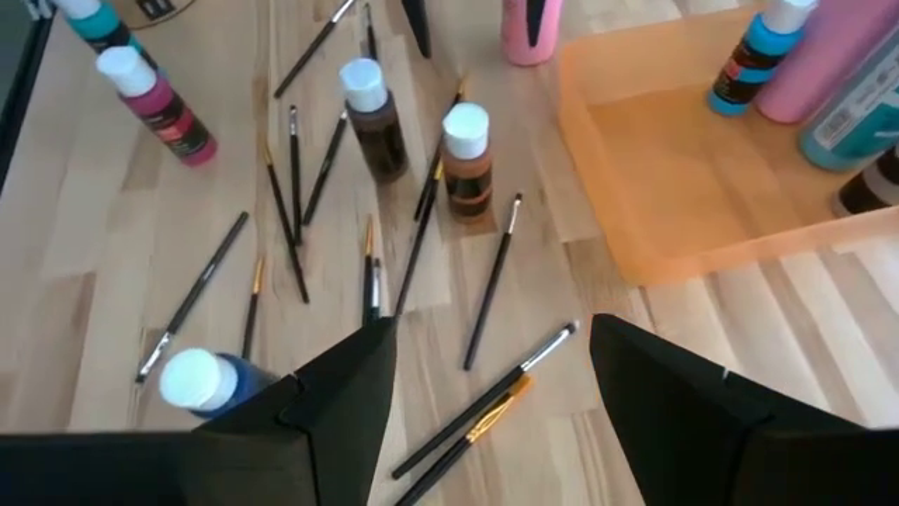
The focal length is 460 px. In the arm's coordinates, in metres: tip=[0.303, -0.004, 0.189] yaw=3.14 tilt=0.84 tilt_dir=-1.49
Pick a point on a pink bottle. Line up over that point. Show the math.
Pink bottle: pixel (850, 23)
Going straight down, the gripper lands at: (503, 429)
Error right in the image ≈ 0.234 m
Error up in the image ≈ 0.232 m
Image right, in the arm's axes = (cos(yaw), sin(yaw)) = (cos(3.14), sin(3.14)) = (-1.000, 0.002)
Image up, in the arm's axes = (-sin(yaw), cos(yaw)) = (-0.002, -1.000)
Move = error right × image right + error up × image up = 0.234 × (-1.000, 0.002) + 0.232 × (-0.002, -1.000) = (-0.234, -0.232) m
Goal = tip + move = (0.303, -0.004) + (-0.234, -0.232) = (0.069, -0.236) m
Distance to move = √((-0.234)² + (-0.232)²) = 0.330 m
Already lined up (within 0.02 m)? 0.330 ≥ 0.02, so no
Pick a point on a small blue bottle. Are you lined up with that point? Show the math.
Small blue bottle: pixel (773, 37)
Going straight down, the gripper lands at: (503, 429)
Error right in the image ≈ 0.199 m
Error up in the image ≈ 0.245 m
Image right, in the arm's axes = (cos(yaw), sin(yaw)) = (cos(3.14), sin(3.14)) = (-1.000, 0.002)
Image up, in the arm's axes = (-sin(yaw), cos(yaw)) = (-0.002, -1.000)
Move = error right × image right + error up × image up = 0.199 × (-1.000, 0.002) + 0.245 × (-0.002, -1.000) = (-0.199, -0.245) m
Goal = tip + move = (0.303, -0.004) + (-0.199, -0.245) = (0.104, -0.249) m
Distance to move = √((-0.199)² + (-0.245)²) = 0.316 m
Lined up (within 0.02 m)? 0.316 ≥ 0.02, so no
